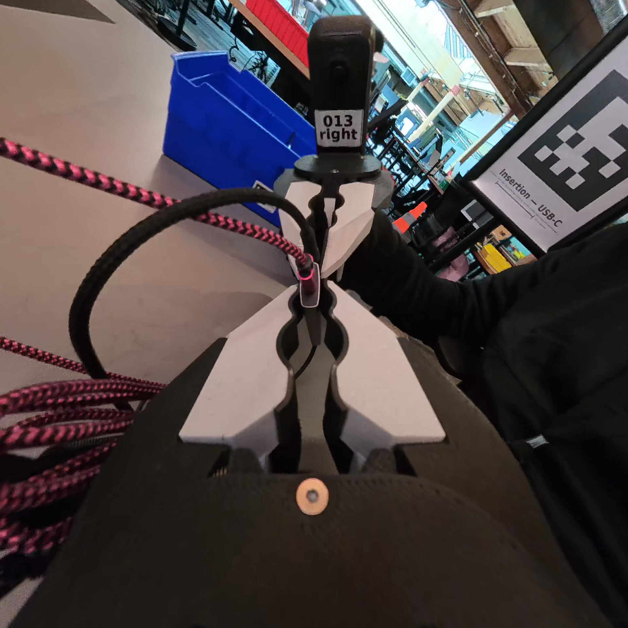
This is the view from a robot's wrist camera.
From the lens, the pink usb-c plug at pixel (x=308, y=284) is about 11.9 cm away.
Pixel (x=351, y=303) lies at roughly 11.4 cm from the camera.
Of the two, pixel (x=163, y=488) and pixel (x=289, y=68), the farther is pixel (x=289, y=68).
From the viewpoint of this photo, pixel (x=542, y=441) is 24.3 cm away.
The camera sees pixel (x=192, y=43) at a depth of 280.4 cm.
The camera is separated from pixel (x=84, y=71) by 33.5 cm.
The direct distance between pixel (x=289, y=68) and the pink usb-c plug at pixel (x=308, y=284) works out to 181.4 cm.
